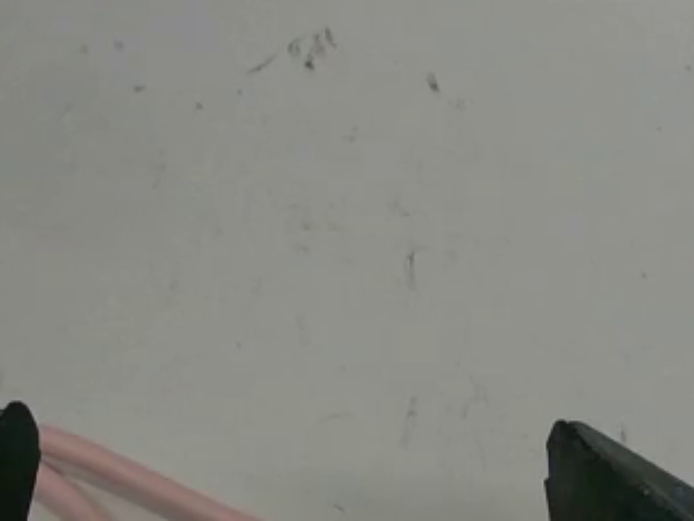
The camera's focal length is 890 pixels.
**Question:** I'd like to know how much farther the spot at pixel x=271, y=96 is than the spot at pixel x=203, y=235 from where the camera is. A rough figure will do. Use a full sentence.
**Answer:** Along the optical axis, the spot at pixel x=271, y=96 is offset behind the spot at pixel x=203, y=235 by 44 mm.

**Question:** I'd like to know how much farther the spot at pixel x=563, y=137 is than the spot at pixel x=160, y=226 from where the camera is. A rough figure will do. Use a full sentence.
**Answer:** Along the optical axis, the spot at pixel x=563, y=137 is offset behind the spot at pixel x=160, y=226 by 56 mm.

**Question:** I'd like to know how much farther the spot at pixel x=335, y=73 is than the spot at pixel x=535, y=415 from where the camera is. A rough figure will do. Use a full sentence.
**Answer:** Along the optical axis, the spot at pixel x=335, y=73 is offset behind the spot at pixel x=535, y=415 by 79 mm.

